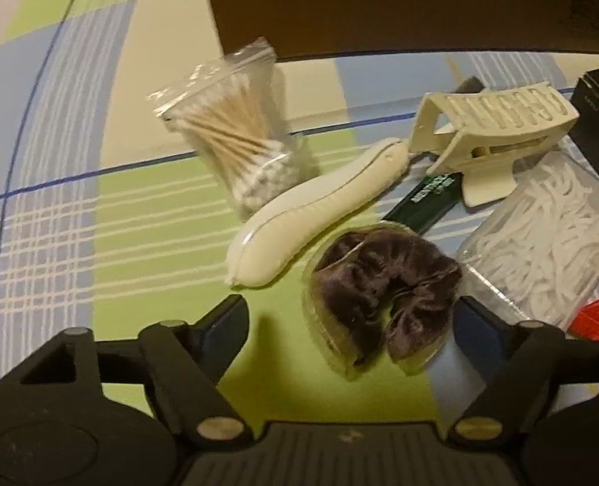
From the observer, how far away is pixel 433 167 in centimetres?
16.9

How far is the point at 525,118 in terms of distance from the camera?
172mm

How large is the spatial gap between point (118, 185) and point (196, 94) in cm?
6.5

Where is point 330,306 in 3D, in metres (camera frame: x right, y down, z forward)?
(0.010, 0.022, 0.151)

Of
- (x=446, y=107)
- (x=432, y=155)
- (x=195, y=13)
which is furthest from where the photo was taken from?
(x=195, y=13)

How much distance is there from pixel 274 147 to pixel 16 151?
0.607 ft

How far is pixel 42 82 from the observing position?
10.60 inches

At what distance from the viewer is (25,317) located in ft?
0.650

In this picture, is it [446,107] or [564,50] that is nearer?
[446,107]

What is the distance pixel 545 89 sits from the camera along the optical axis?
0.182m

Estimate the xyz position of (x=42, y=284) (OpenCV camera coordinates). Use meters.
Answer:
(-0.136, 0.025, 0.205)

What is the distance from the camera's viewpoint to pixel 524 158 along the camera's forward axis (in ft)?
0.646

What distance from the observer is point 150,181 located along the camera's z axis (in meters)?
0.225

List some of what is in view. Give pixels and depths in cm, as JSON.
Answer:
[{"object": "brown velvet scrunchie", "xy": [384, 286], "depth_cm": 15.3}]

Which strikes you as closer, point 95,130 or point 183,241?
point 183,241

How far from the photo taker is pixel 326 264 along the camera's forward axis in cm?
16.1

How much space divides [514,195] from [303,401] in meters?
0.126
